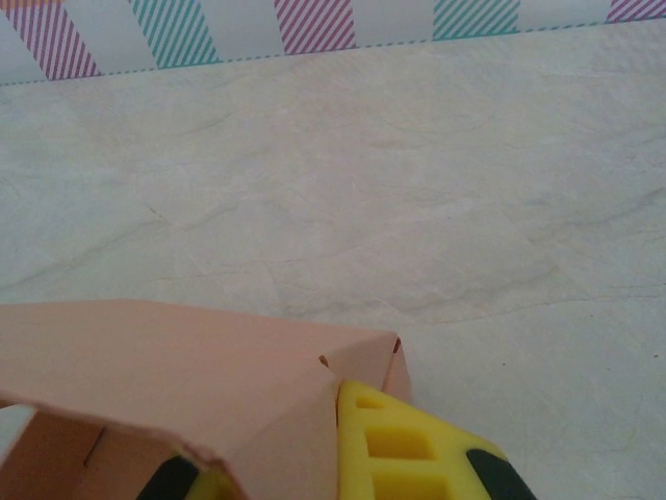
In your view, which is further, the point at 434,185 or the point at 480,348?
the point at 434,185

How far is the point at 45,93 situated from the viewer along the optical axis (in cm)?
51.4

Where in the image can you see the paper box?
(176,364)

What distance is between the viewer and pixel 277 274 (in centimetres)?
25.5

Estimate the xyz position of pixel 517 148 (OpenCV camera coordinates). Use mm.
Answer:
(139, -76, 298)

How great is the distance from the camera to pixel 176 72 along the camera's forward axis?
48.9 centimetres

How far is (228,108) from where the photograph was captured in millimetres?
408

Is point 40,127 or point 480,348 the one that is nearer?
point 480,348

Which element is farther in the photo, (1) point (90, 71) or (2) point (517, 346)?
(1) point (90, 71)

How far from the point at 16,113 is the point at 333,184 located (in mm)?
436

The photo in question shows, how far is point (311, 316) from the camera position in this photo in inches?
9.06

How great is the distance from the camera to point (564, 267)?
225 millimetres

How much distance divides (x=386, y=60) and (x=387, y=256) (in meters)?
0.27

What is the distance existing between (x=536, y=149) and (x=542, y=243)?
0.09 m

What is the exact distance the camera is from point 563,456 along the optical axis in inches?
6.53

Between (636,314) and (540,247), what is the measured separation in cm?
5.7

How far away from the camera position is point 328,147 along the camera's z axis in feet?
1.10

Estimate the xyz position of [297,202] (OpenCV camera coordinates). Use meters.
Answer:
(-0.022, -0.035, 0.296)
